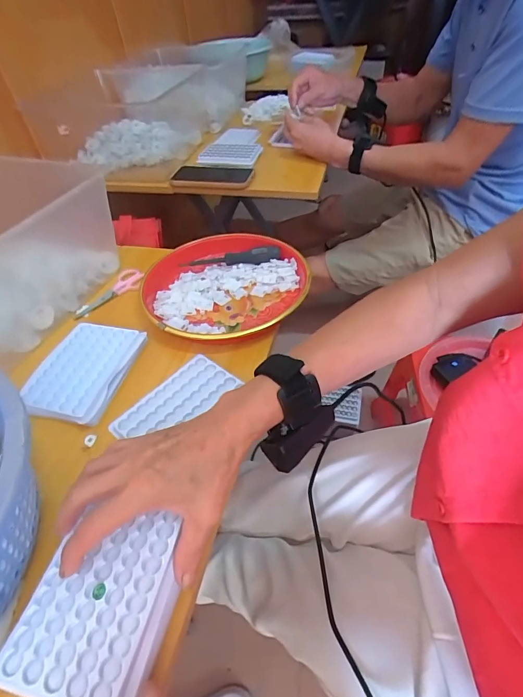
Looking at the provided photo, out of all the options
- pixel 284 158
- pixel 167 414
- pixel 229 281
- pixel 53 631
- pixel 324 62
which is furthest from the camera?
pixel 324 62

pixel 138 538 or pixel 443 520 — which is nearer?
pixel 138 538

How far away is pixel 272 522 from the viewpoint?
1.687 feet

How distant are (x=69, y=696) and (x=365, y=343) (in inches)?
11.84

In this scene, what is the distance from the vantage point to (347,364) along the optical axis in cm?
31.4

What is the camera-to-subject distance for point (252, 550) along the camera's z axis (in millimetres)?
490

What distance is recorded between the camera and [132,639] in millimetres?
234

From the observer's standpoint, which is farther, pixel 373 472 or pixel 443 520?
pixel 373 472

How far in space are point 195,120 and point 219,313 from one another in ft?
2.012

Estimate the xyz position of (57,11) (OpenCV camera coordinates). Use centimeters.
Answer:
(-37.6, -62.1, 69.0)

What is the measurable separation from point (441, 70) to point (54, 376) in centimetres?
100.2

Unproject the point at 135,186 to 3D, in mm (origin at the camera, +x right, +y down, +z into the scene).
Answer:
(-257, -330, 764)

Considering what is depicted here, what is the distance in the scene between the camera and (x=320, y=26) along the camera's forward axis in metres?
1.689

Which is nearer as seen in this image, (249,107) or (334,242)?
(249,107)

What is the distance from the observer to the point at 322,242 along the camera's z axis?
1244 mm

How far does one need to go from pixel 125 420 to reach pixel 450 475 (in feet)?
0.990

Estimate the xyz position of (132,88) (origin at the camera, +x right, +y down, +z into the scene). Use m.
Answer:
(-0.288, -0.578, 0.834)

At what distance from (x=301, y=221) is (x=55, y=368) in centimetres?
93.7

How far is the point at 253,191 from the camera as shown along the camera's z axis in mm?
740

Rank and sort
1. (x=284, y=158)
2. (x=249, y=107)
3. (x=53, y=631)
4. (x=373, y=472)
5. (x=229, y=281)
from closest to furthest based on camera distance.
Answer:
(x=53, y=631)
(x=373, y=472)
(x=229, y=281)
(x=284, y=158)
(x=249, y=107)

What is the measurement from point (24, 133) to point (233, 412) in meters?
0.785

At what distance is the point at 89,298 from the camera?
1.751 ft

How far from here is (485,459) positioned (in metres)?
0.275
